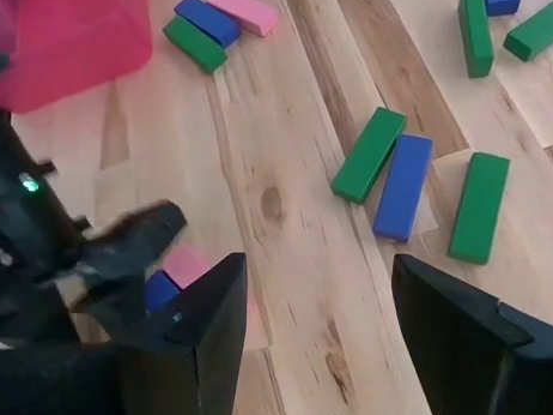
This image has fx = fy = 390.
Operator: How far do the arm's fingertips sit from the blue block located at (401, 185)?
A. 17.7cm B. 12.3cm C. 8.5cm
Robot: A
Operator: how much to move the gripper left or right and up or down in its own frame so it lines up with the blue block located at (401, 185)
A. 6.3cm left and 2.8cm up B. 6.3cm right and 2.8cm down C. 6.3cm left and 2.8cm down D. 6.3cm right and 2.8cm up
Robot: B
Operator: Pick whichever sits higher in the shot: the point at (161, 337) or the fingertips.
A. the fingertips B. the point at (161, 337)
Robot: A
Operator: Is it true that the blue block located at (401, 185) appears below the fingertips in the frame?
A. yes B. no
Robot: B
